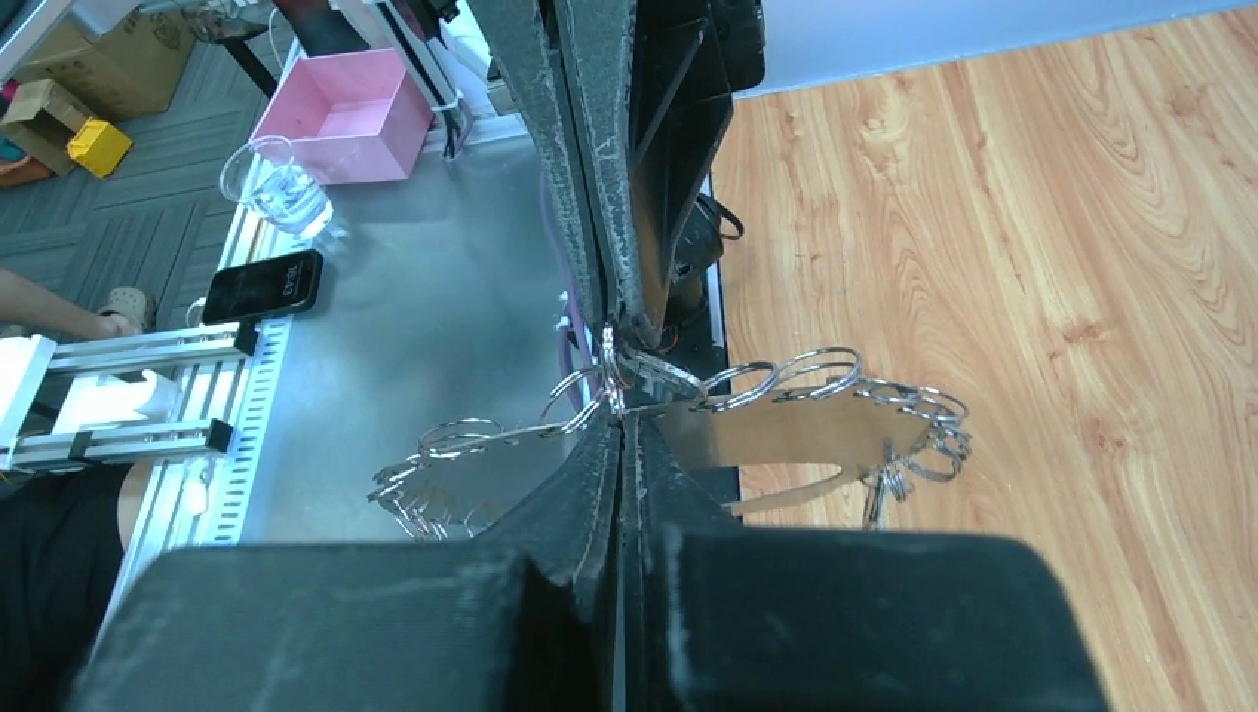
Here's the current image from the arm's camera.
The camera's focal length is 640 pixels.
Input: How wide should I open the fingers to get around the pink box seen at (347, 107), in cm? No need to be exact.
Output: About 20 centimetres
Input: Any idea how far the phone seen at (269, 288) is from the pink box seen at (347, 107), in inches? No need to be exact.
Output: About 11 inches
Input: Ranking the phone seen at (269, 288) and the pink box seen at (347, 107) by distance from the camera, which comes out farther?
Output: The pink box
